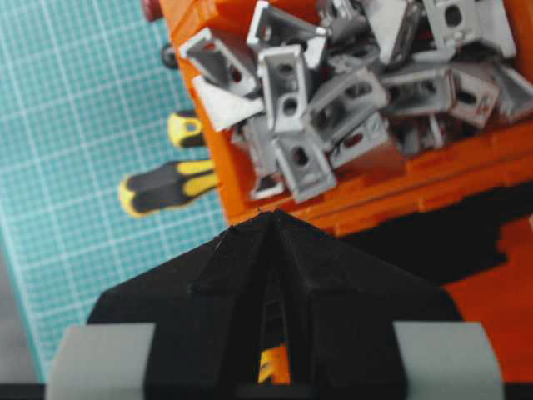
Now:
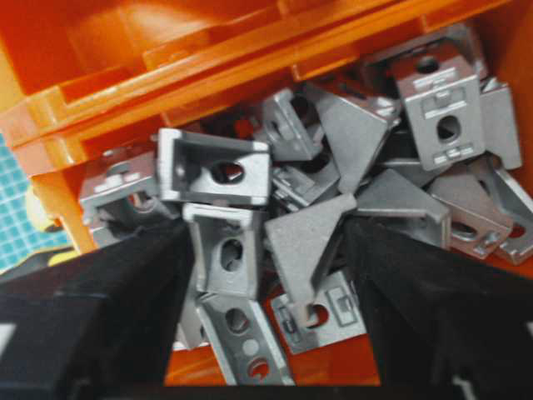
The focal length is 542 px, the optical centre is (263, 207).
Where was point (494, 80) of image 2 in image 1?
out of view
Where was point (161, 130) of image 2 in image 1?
[258, 2]
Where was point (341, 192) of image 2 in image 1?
[379, 67]
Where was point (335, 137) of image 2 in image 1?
[374, 21]
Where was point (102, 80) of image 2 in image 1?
out of view
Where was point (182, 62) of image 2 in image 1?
out of view
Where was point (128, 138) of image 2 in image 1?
[241, 13]
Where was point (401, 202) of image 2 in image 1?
[421, 69]
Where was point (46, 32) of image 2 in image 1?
out of view
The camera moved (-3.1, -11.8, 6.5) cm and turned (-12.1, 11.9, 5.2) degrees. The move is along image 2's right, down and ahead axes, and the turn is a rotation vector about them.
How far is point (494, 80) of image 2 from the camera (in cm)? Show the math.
In image 1: out of view, so can't triangulate
Depth by eye ≈ 17.7 cm
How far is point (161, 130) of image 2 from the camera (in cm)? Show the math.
In image 1: (258, 2)
Lens distortion: small
Corrected for the turn = (258, 2) rotated by (12.1, -11.9, -5.2) degrees = (109, -144)
Parallax in y = -144 - 130 = -274 px
Pixels from centre = -144 - 207 = -351 px
Depth = (focal length * move down - pixels from centre * move ahead) / parallax = (542 * (-11.8) - (-351) * 6.5) / (-274) = (-6395.6 - (-2281.5)) / (-274) = -4114.1 / (-274) = 15.0 cm
